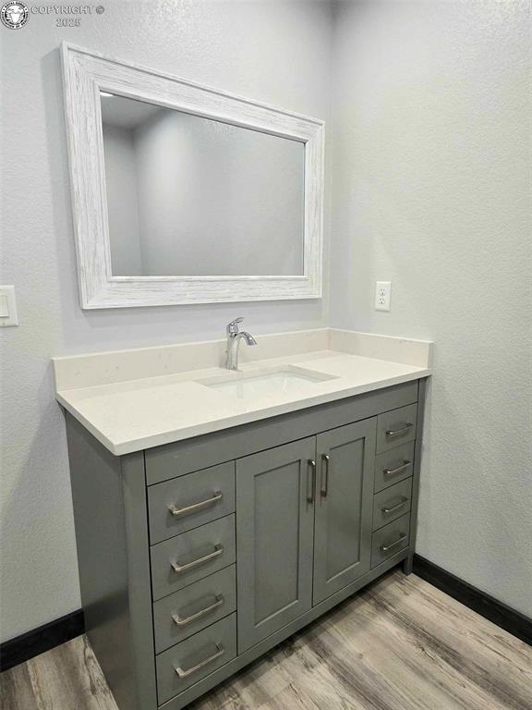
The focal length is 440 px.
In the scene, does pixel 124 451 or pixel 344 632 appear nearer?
pixel 124 451

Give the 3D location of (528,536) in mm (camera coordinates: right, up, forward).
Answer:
(881, -608, 1491)

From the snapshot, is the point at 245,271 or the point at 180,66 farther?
the point at 245,271

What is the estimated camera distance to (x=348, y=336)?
2.02 meters

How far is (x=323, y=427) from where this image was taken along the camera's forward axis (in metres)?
1.40

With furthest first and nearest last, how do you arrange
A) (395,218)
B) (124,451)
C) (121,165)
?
(395,218) > (121,165) > (124,451)

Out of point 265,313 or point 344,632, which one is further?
point 265,313

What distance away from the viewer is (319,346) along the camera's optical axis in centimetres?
207

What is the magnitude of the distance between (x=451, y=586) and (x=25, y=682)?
1.50 m

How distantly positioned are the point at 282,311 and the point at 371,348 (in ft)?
1.38

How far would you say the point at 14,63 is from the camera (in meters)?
1.22

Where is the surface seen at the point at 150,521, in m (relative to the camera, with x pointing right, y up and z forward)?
(-0.27, -0.39, 1.05)

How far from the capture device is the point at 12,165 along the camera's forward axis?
125cm

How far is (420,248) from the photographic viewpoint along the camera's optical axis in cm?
170

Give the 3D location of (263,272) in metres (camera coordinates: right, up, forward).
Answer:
(-0.01, 0.34, 1.83)

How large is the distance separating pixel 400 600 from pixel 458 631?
0.22 meters

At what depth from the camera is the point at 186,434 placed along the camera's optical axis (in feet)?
3.49

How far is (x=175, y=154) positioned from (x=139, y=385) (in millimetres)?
798

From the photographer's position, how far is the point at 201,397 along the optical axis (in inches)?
52.2

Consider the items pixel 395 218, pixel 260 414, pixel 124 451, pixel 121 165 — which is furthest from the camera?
pixel 395 218

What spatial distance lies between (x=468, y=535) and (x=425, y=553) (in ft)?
0.76

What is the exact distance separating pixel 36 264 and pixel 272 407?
0.82 meters

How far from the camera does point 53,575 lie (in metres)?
1.46
